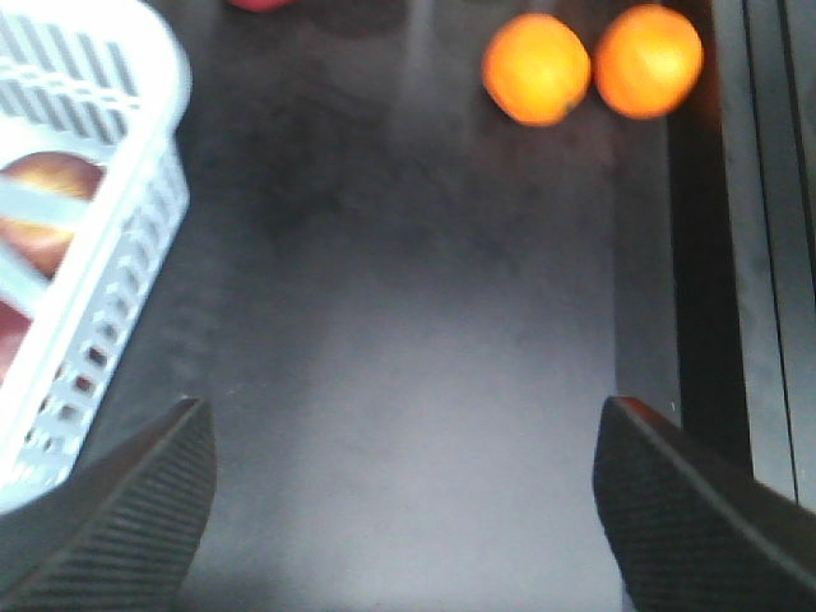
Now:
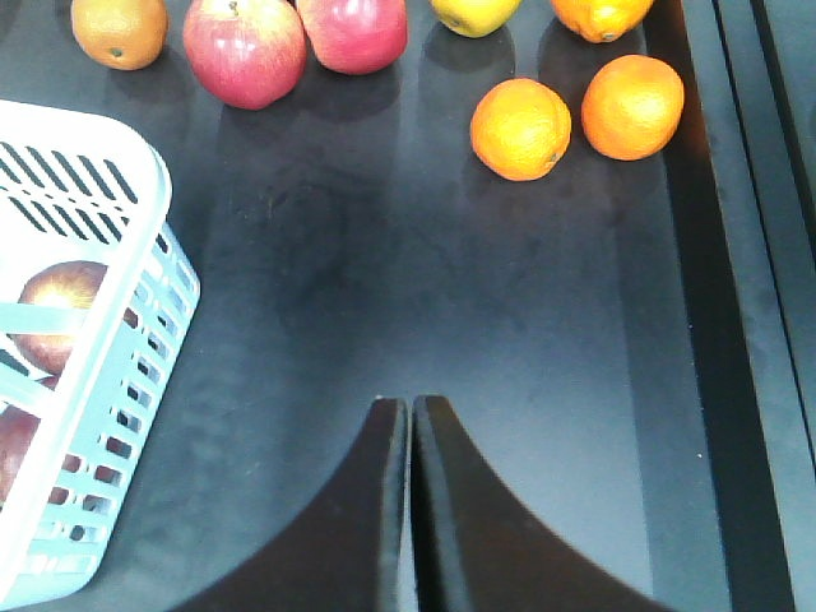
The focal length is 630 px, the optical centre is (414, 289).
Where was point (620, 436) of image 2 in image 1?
[601, 385]
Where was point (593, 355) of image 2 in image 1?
[582, 305]
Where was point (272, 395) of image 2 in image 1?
[258, 317]
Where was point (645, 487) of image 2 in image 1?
hidden
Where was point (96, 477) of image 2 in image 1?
[73, 387]
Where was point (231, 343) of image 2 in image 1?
[217, 259]
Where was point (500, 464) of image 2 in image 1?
[485, 403]
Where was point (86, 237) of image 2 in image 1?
[63, 127]
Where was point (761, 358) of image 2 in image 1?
[750, 321]
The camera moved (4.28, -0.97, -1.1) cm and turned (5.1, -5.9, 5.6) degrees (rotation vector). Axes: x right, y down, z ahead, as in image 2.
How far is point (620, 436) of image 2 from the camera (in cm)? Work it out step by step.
In image 1: (601, 385)
Lens distortion: small
With the camera's turn undone = (601, 385) rotated by (-5.1, 5.9, -5.6) degrees = (690, 425)
Disparity in x = 690 − 620 = 70 px
Pixels from centre = 690 − 414 = 276 px
Depth = (focal length × move right − pixels from centre × move ahead) ÷ disparity = (630 × 4.28 − 276 × (-1.1)) ÷ 70 = (2696.4 − (-303.6)) ÷ 70 = 3000 ÷ 70 = 42.9 cm
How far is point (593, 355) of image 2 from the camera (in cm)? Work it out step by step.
In image 1: (582, 305)
Lens distortion: small
With the camera's turn undone = (582, 305) rotated by (-5.1, 5.9, -5.6) degrees = (658, 342)
Disparity in x = 658 − 593 = 65 px
Pixels from centre = 658 − 414 = 244 px
Depth = (focal length × move right − pixels from centre × move ahead) ÷ disparity = (630 × 4.28 − 244 × (-1.1)) ÷ 65 = (2696.4 − (-268.4)) ÷ 65 = 2964.8 ÷ 65 = 45.6 cm
